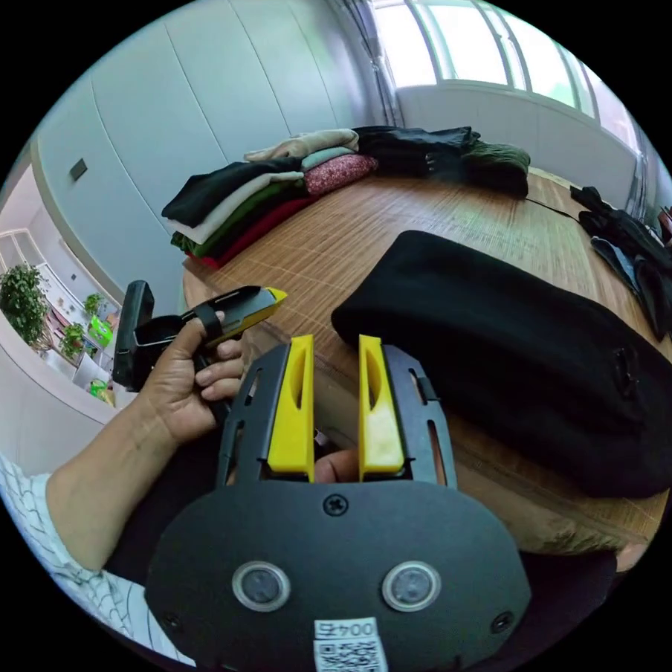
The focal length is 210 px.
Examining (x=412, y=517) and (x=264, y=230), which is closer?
(x=412, y=517)

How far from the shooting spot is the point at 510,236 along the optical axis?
33.6 centimetres

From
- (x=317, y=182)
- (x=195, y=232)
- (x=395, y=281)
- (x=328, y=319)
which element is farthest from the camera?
(x=317, y=182)

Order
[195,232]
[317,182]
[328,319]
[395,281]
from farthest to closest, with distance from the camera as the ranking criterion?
1. [317,182]
2. [195,232]
3. [328,319]
4. [395,281]

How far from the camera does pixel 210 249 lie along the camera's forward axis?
0.512 metres

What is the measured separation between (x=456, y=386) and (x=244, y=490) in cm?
18.9

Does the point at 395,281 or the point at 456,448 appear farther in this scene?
the point at 395,281

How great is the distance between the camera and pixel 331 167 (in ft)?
2.207

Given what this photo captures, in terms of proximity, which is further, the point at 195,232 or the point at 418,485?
the point at 195,232

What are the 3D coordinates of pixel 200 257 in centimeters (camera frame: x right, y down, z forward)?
(-39.4, -23.3, 51.1)

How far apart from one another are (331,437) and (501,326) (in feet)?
0.701

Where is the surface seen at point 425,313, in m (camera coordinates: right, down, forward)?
(0.082, -0.022, 0.179)

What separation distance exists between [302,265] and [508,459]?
0.468 meters

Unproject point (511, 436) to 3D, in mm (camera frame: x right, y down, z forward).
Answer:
(168, 93, 140)

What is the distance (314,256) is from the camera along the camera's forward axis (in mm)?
443

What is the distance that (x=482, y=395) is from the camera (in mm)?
159

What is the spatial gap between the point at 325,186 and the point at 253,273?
514 mm

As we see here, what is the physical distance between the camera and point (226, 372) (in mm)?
188

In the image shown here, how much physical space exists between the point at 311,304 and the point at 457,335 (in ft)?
0.793

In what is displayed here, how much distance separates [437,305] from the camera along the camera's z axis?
184mm

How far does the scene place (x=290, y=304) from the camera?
0.363m

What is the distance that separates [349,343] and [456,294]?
13.8cm

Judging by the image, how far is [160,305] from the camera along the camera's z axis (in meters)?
1.219
